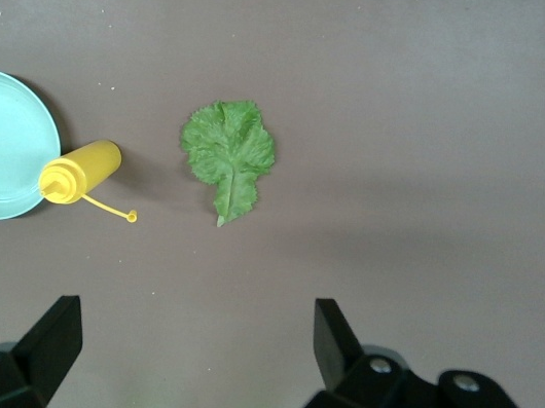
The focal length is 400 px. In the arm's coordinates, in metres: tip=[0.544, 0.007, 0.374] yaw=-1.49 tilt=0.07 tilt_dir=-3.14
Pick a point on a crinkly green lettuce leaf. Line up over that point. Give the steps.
Crinkly green lettuce leaf: pixel (228, 146)
Where the gripper would land: (218, 158)
Gap right in the picture ≈ 0.014 m
Gap up in the picture ≈ 0.015 m
Picture right, in the arm's axes = (cos(yaw), sin(yaw)) = (cos(-1.49), sin(-1.49)) = (0.081, -0.997)
Picture up, in the arm's axes = (-sin(yaw), cos(yaw)) = (0.997, 0.081)
Move = gap right × picture right + gap up × picture up = 0.014 × (0.081, -0.997) + 0.015 × (0.997, 0.081) = (0.016, -0.013) m
Target = tip + move = (0.544, 0.007) + (0.016, -0.013) = (0.560, -0.006) m
Distance to move = √(0.016² + (-0.013)²) = 0.021 m
Lined up before the move (within 0.02 m)? 0.021 ≥ 0.02, so no
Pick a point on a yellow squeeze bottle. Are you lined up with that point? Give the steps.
Yellow squeeze bottle: pixel (71, 176)
Where the gripper would land: (218, 158)
Gap right in the picture ≈ -0.141 m
Gap up in the picture ≈ 0.006 m, after correcting for the viewing angle (in raw pixels, the point is below the landing spot)
Picture right, in the arm's axes = (cos(yaw), sin(yaw)) = (cos(-1.49), sin(-1.49)) = (0.081, -0.997)
Picture up, in the arm's axes = (-sin(yaw), cos(yaw)) = (0.997, 0.081)
Move = gap right × picture right + gap up × picture up = -0.141 × (0.081, -0.997) + 0.006 × (0.997, 0.081) = (-0.005, 0.141) m
Target = tip + move = (0.544, 0.007) + (-0.005, 0.141) = (0.539, 0.148) m
Distance to move = √((-0.005)² + 0.141²) = 0.141 m
Lined up (within 0.02 m)? 0.141 ≥ 0.02, so no
